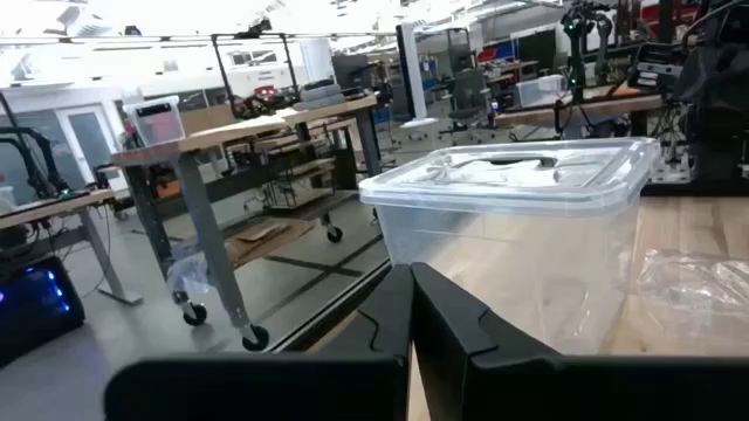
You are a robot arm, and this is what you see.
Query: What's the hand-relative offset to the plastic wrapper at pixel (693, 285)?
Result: 29.7cm to the right, then 13.6cm down, then 22.4cm forward
